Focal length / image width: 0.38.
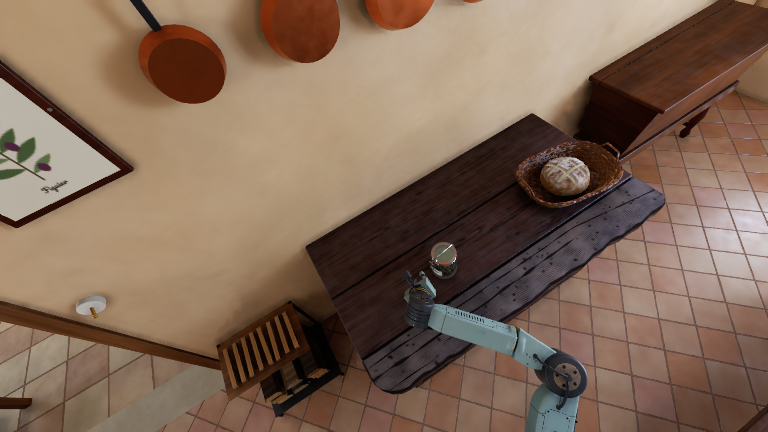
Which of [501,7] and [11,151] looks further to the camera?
[501,7]

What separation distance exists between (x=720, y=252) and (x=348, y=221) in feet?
7.33

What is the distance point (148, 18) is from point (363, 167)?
780 millimetres

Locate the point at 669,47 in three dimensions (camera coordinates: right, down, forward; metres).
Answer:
(1.557, -0.919, 1.669)

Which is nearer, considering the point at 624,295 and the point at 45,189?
the point at 45,189

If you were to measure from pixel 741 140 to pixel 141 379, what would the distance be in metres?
4.53

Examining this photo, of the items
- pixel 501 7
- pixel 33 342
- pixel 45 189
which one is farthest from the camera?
pixel 33 342

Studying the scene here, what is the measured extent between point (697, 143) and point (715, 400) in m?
1.80

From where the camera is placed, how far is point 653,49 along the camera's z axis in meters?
1.69

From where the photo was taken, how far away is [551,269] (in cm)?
114.7

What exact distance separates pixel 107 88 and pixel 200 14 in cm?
26.4

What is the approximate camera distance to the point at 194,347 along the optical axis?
1502 millimetres

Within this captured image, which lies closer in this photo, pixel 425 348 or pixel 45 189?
pixel 45 189

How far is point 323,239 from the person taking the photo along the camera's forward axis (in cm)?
140.5

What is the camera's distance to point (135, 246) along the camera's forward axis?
3.190 feet

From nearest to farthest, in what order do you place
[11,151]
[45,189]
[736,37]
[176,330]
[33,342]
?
[11,151] < [45,189] < [176,330] < [736,37] < [33,342]

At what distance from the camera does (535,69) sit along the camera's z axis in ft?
4.58

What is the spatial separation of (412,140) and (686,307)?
1.83 metres

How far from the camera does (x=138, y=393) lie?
1989 millimetres

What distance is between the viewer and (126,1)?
1.982ft

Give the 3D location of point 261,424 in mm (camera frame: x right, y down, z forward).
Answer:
(-707, 1203, 1765)

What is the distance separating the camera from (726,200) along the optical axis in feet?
6.58

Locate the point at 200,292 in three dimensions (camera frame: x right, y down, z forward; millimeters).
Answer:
(-758, 316, 1263)
